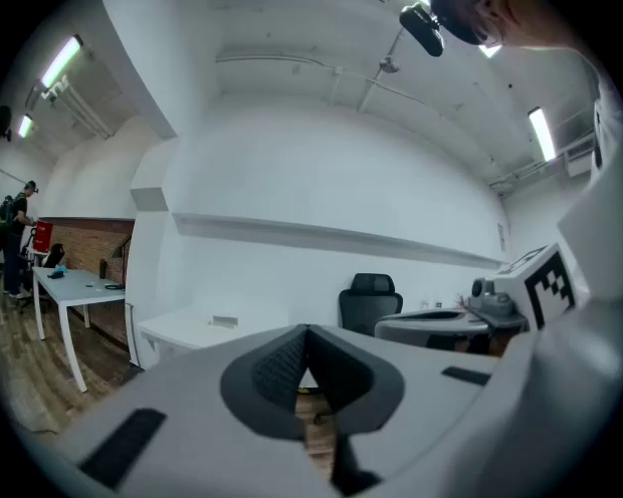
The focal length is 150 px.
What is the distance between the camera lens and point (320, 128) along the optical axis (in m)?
1.281

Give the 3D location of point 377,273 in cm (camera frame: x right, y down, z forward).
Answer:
(61.6, 23.0, 134.2)

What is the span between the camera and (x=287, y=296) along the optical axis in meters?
1.176

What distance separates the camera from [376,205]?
125.7cm

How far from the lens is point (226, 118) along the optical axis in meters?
1.123

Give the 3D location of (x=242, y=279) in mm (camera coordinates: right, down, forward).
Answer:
(-548, 244, 1130)

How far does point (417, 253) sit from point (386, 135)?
143.4 centimetres

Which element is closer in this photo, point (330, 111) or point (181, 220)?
point (181, 220)

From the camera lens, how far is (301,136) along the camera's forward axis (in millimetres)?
1228

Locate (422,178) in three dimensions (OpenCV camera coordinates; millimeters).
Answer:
(1298, -833, 1451)

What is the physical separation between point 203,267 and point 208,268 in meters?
0.047

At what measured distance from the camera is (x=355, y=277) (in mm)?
1223

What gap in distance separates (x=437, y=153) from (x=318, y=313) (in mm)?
2710

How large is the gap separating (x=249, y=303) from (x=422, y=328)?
4.027ft

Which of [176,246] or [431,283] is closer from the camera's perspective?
[176,246]

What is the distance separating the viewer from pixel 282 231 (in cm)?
124.1

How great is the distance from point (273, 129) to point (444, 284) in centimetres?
257.1

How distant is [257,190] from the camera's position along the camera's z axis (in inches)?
42.81

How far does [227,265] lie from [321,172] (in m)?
1.094

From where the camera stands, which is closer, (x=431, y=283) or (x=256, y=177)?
(x=256, y=177)

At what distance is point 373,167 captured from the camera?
4.332 ft
